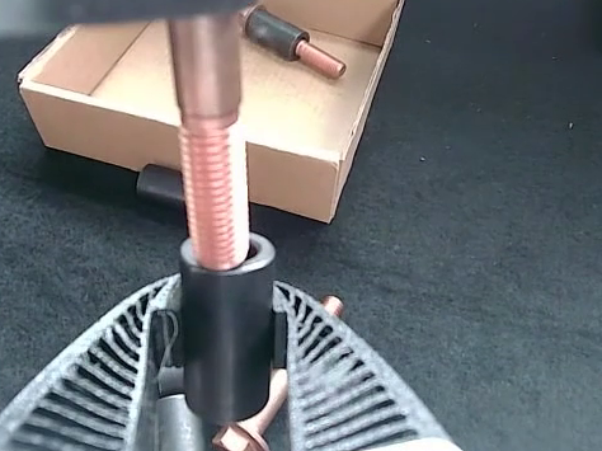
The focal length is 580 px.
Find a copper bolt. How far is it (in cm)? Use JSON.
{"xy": [314, 56], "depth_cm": 34.0}
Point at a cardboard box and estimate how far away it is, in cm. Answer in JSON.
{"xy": [307, 126], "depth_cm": 31.7}
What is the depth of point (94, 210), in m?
0.288
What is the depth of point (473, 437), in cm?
21.2
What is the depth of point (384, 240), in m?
0.270
